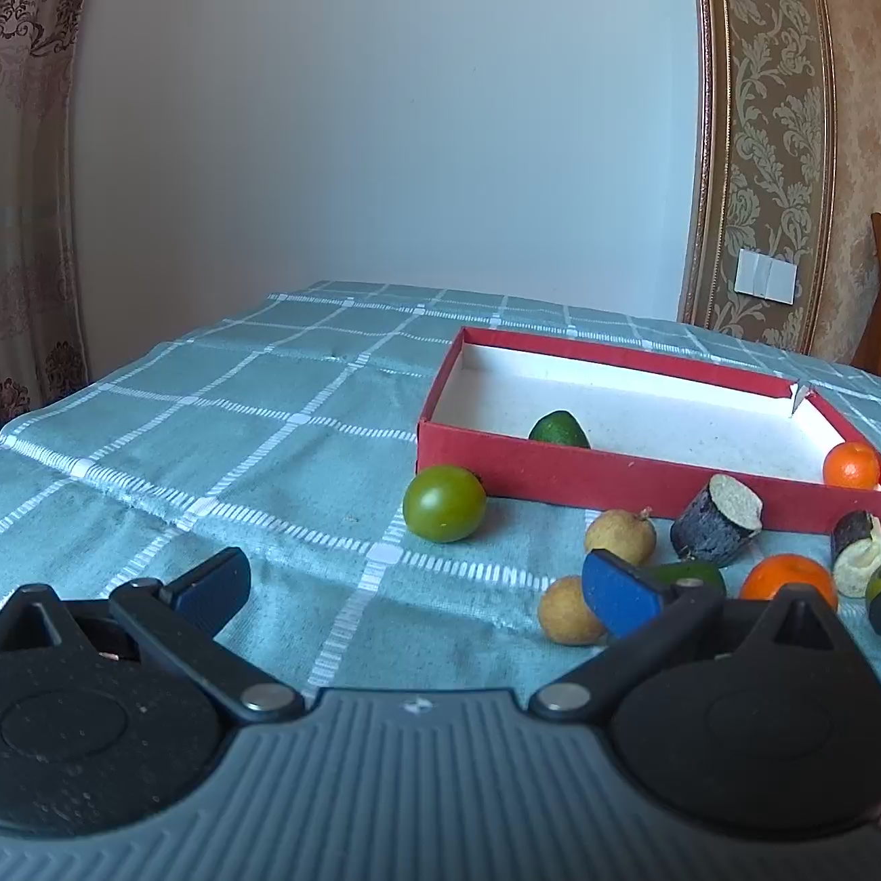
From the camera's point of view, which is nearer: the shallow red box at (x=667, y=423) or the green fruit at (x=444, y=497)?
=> the green fruit
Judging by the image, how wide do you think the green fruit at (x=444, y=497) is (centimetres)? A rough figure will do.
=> 3 centimetres
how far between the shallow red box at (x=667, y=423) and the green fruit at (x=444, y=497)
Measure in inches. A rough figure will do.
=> 9 inches
